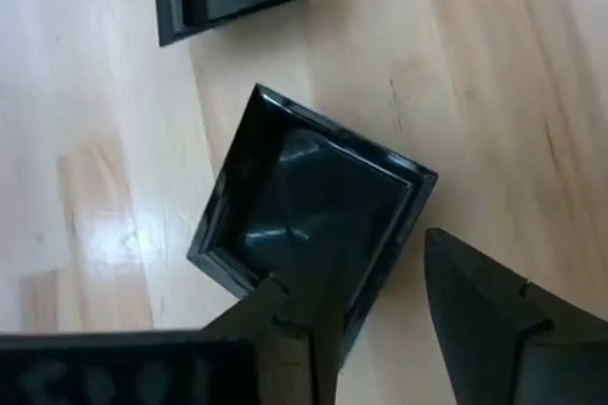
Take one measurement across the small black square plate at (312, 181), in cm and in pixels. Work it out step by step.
Real span: about 5.5 cm
Edge pixels: (219, 176), (393, 264)
Span in pixels = sqrt((393 - 219)^2 + (264 - 176)^2) = 195 px
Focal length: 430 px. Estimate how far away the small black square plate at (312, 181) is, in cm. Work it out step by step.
Depth = focal length * real span / span in pixels = 430 * 5.5 / 195 = 12.1 cm
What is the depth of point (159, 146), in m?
0.16
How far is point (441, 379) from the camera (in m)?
0.12
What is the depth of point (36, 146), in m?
0.20
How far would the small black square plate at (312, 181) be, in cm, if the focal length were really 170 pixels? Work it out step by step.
Depth = focal length * real span / span in pixels = 170 * 5.5 / 195 = 4.8 cm
